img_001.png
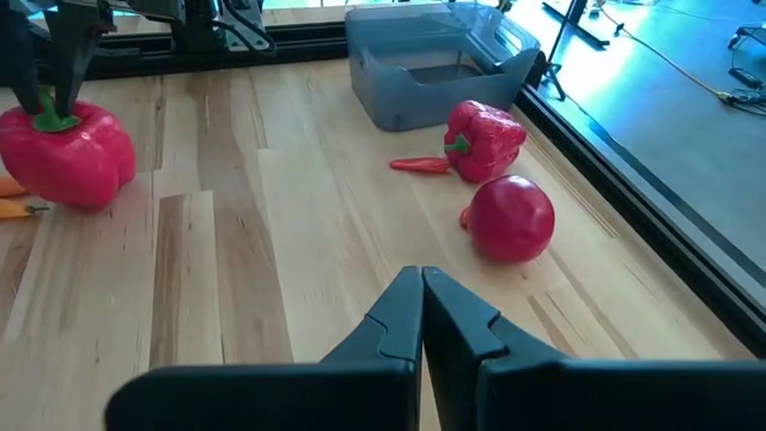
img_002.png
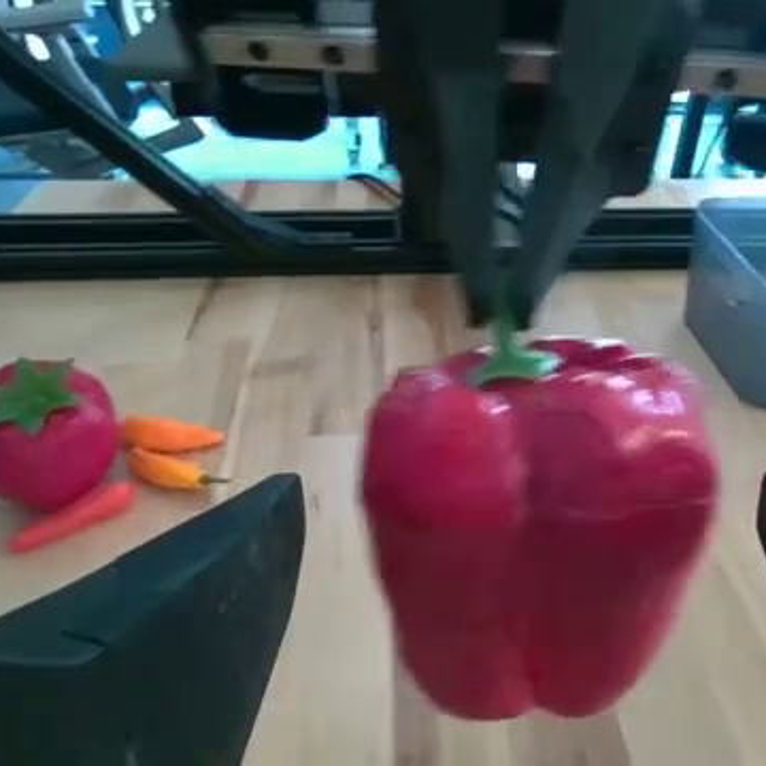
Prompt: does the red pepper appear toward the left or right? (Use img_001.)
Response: Left

